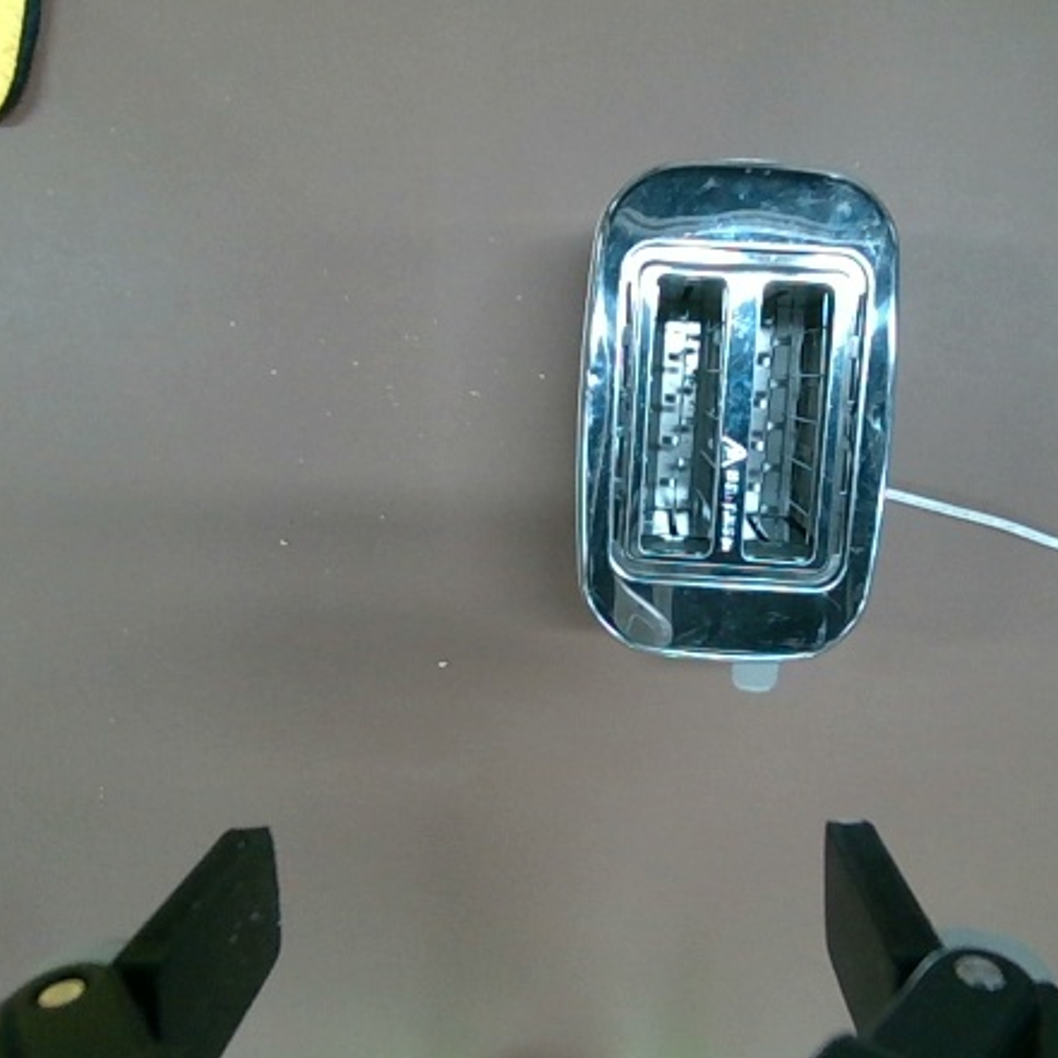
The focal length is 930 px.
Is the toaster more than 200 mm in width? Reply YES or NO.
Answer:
NO
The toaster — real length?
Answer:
244 mm, roughly.
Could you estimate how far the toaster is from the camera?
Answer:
Estimated at 462 mm.
